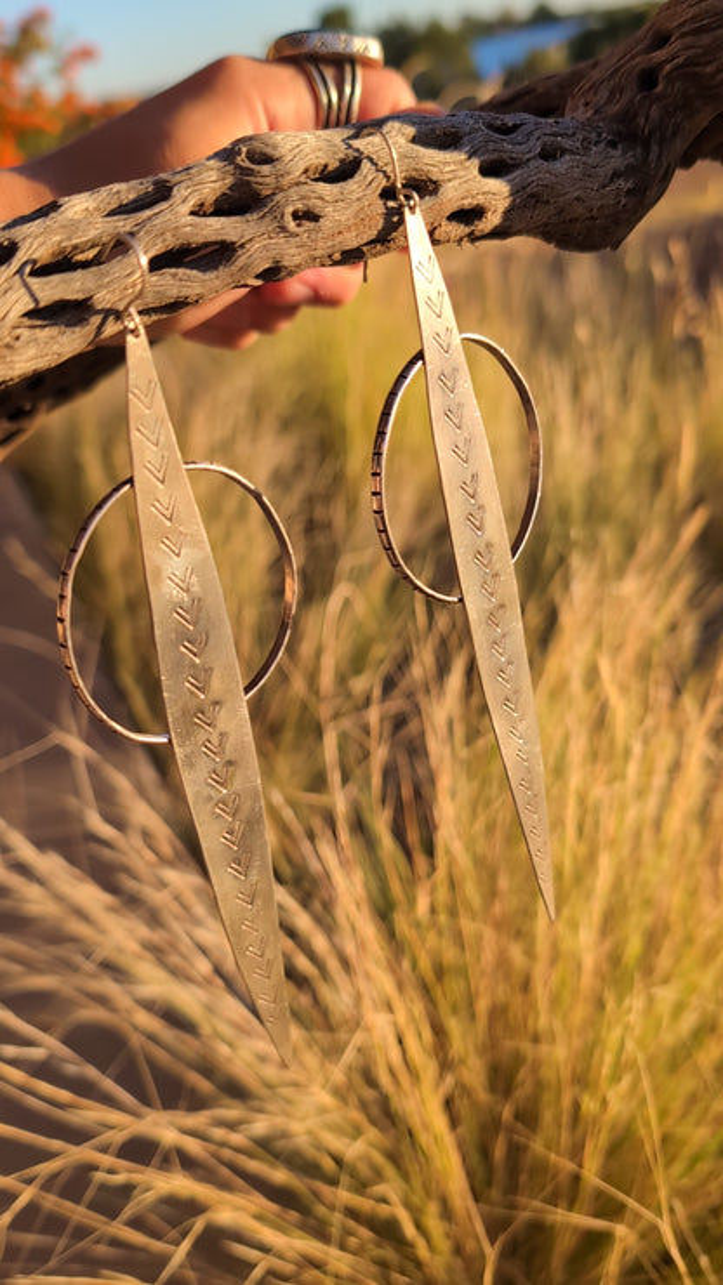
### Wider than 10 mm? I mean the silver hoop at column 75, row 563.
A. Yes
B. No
A. Yes

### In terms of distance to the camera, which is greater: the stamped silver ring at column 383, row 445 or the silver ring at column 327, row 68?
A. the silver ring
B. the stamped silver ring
A. the silver ring

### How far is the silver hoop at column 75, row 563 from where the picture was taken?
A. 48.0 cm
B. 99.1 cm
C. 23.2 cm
C. 23.2 cm

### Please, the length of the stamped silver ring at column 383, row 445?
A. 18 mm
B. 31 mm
B. 31 mm

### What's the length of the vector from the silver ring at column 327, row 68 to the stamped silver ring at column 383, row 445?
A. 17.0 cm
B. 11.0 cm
B. 11.0 cm

